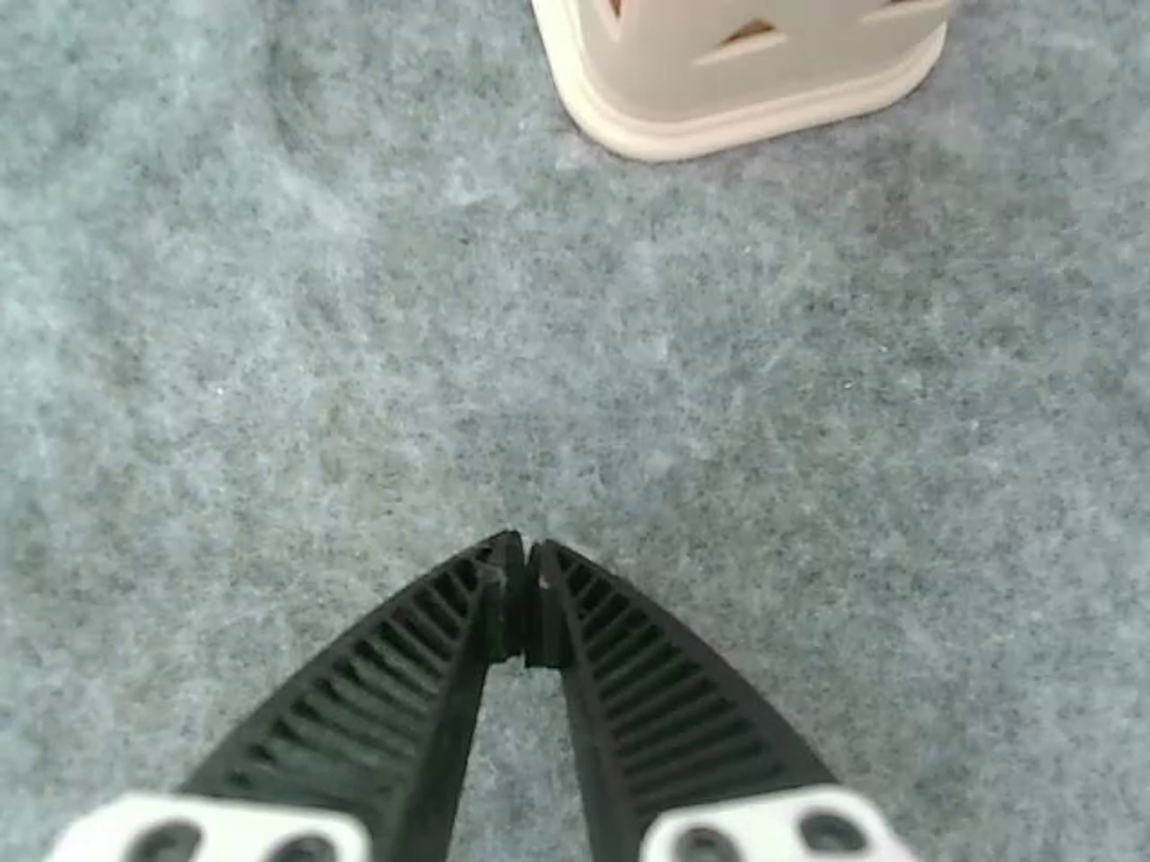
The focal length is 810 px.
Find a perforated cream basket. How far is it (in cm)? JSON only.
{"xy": [737, 81], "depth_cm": 13.1}
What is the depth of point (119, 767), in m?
0.128
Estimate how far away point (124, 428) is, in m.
0.134
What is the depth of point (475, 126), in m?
0.143
